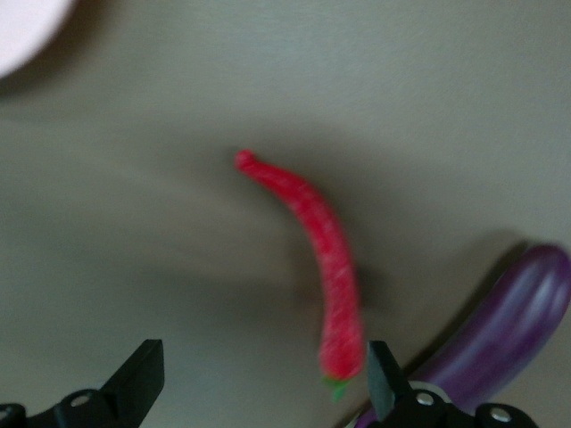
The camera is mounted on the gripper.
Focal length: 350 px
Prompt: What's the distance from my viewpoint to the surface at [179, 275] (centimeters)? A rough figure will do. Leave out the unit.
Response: 23

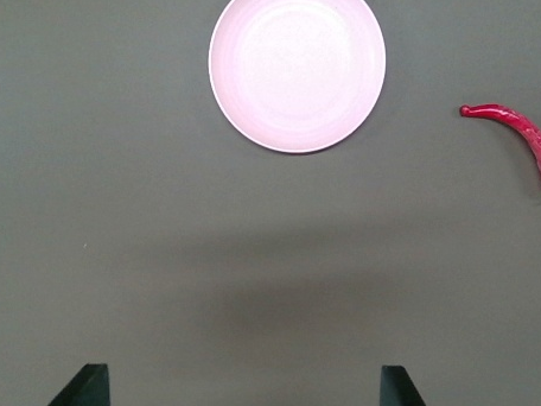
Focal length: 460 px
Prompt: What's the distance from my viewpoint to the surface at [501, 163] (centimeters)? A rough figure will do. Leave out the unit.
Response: 54

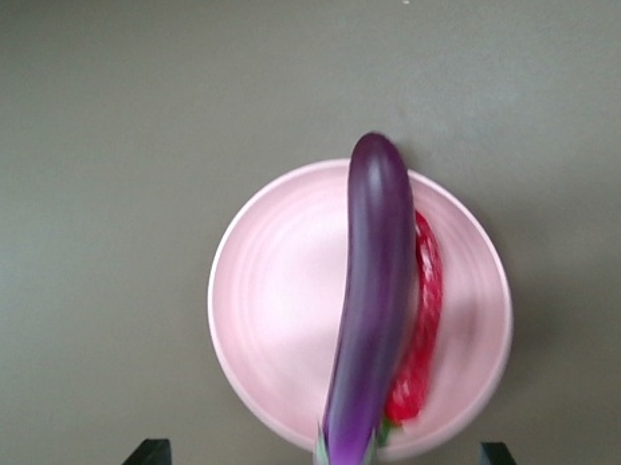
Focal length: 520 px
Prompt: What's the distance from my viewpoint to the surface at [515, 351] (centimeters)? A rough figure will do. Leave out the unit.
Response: 33

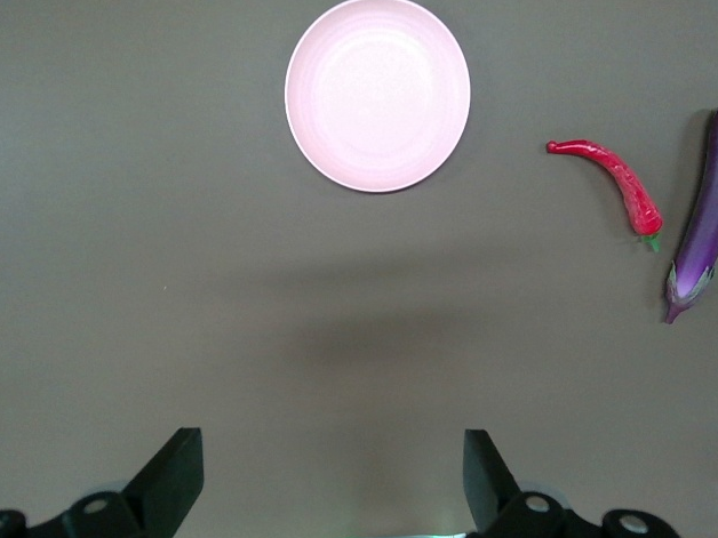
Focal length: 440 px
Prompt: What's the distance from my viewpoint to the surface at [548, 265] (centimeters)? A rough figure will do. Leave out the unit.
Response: 52

